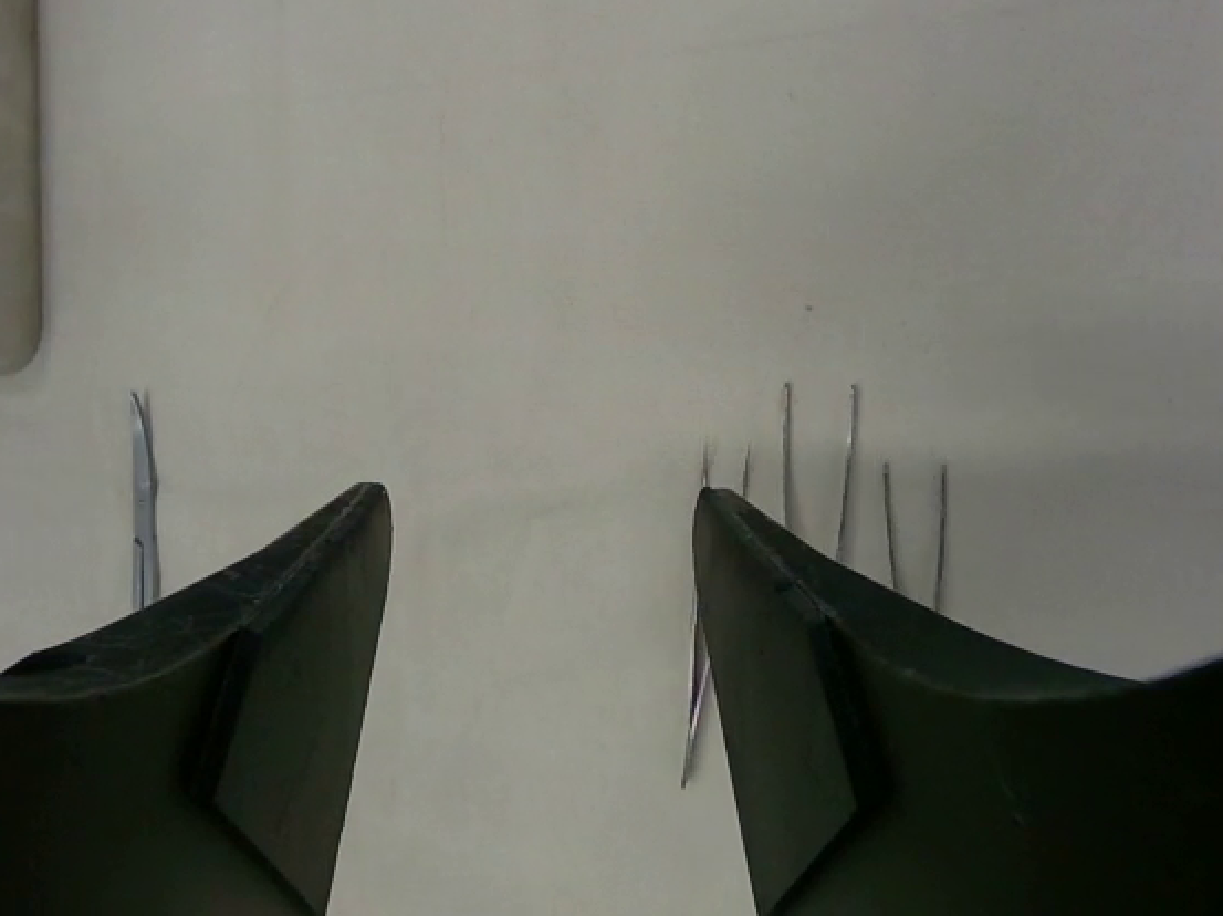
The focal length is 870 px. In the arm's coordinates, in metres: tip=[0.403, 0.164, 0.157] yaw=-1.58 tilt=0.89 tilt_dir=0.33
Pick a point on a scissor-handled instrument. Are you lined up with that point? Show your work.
Scissor-handled instrument: pixel (144, 474)
Where the gripper would land if lowered straight down: (703, 419)
Offset right in the picture ≈ -0.241 m
Offset up in the picture ≈ -0.032 m
Picture right, in the arm's axes = (cos(yaw), sin(yaw)) = (cos(-1.58), sin(-1.58)) = (-0.009, -1.000)
Picture up, in the arm's axes = (-sin(yaw), cos(yaw)) = (1.000, -0.009)
Move = offset right · picture right + offset up · picture up = -0.241 · (-0.009, -1.000) + (-0.032) · (1.000, -0.009) = (-0.030, 0.241) m
Goal = tip + move = (0.403, 0.164) + (-0.030, 0.241) = (0.373, 0.405) m
Length of the move = √((-0.030)² + 0.241²) = 0.243 m
Lined up (within 0.02 m)? 0.243 ≥ 0.02, so no
